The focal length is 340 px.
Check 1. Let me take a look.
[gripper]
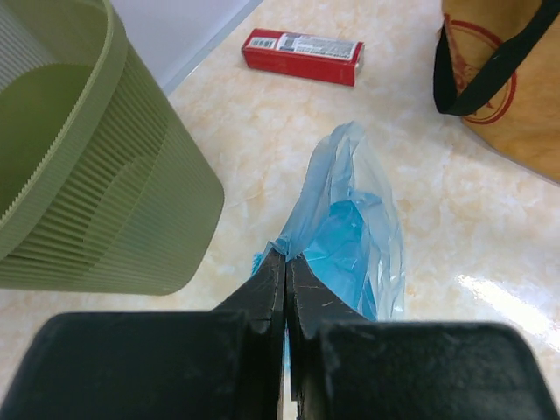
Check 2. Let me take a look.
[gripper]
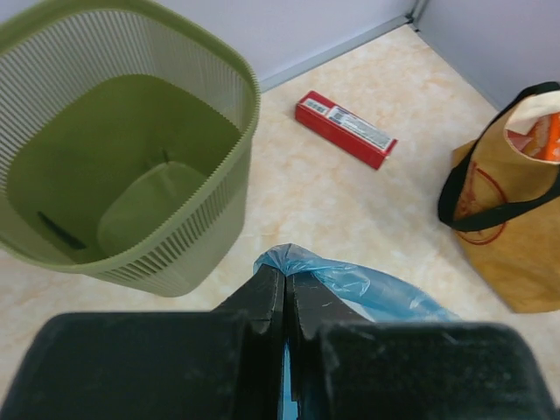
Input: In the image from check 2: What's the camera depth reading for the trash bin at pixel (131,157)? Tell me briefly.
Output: 53.1 centimeters, roughly.
